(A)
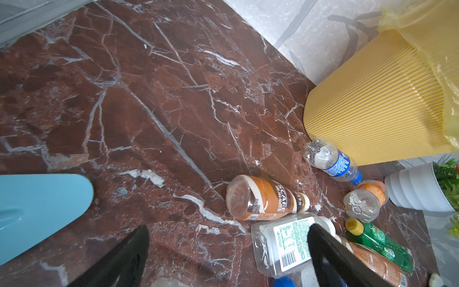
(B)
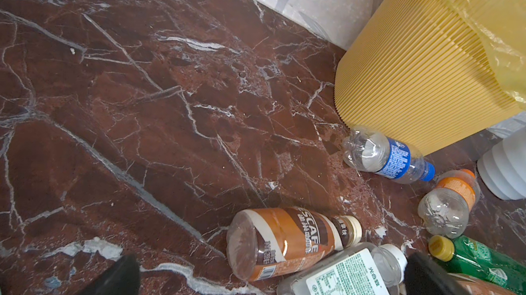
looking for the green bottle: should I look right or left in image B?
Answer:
Right.
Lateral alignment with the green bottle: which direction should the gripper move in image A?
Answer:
Right.
